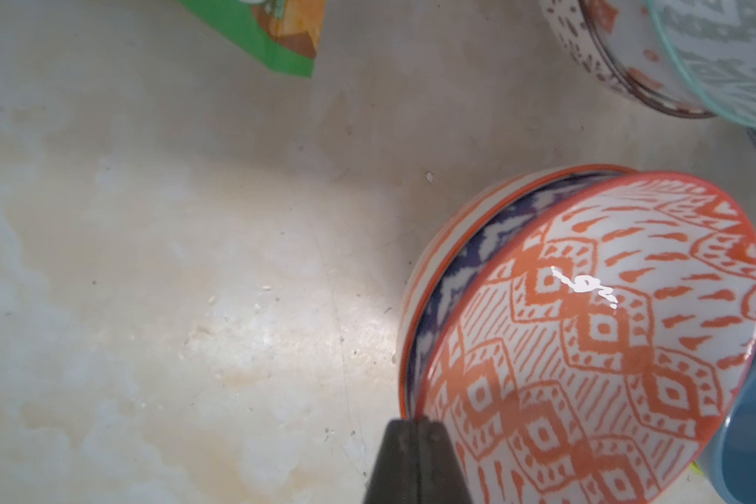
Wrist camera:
<question>Determine how far the end effector tips are from the diamond-patterned orange bowl near (584, 375).</question>
<answer>90 mm.</answer>
